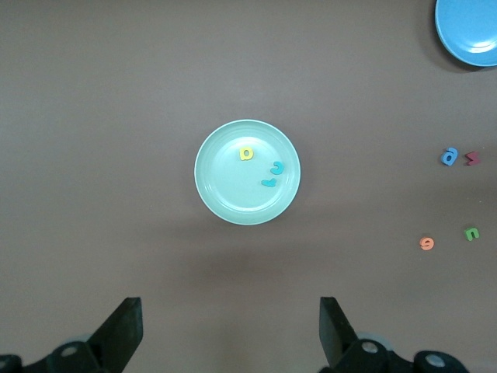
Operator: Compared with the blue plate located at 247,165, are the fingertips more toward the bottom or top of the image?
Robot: bottom
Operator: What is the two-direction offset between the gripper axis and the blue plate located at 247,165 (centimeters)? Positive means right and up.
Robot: (0.3, 7.3)
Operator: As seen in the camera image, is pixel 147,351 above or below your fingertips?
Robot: below
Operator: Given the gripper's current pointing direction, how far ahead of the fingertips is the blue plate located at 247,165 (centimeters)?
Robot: 42.3
